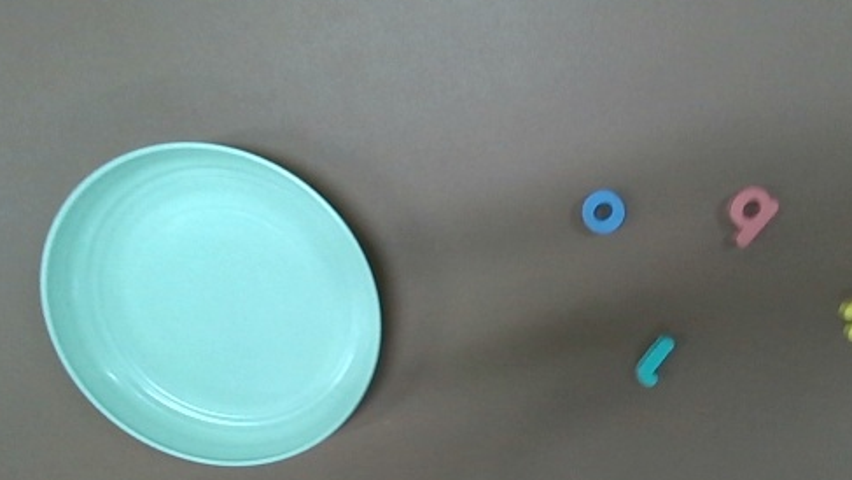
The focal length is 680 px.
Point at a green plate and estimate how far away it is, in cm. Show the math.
Pixel: (209, 293)
Edges: (52, 224), (368, 383)
Apparent size = √((368 - 52)² + (383 - 224)²) = 354 px
Actual size ≈ 19.7 cm
Depth = focal length · actual size / apparent size = 680 · 19.7 / 354 = 37.8 cm
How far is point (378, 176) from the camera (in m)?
0.396
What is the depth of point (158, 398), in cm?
42.6
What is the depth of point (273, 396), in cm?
43.0
